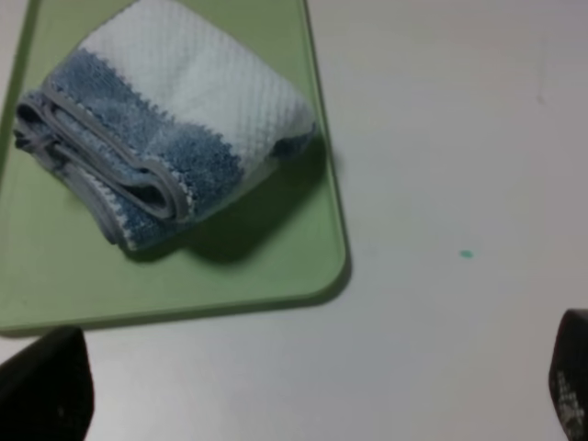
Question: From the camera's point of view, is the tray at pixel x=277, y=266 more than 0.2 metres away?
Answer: yes

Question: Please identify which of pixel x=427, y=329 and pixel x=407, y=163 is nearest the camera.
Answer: pixel x=427, y=329

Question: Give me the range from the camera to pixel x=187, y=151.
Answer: approximately 0.346 metres

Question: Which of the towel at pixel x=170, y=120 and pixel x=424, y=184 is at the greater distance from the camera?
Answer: pixel x=424, y=184

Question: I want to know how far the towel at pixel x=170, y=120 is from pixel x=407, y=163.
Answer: approximately 0.190 metres

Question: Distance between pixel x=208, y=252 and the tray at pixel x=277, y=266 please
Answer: approximately 0.051 metres

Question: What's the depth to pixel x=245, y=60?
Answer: approximately 0.383 metres

